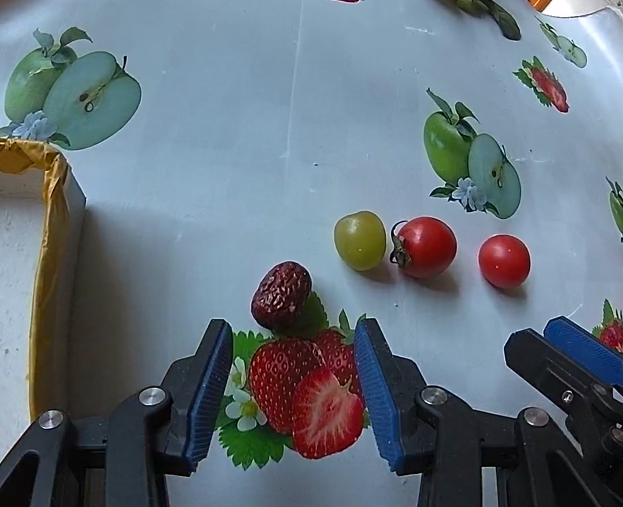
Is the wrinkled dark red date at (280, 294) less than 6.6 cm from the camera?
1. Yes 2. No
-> 2
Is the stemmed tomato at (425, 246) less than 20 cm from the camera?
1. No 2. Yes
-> 2
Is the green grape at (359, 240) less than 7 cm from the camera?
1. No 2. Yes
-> 1
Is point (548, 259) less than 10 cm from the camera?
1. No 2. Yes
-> 1
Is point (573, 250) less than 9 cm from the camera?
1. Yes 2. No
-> 2
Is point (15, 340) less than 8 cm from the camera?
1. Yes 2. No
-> 2
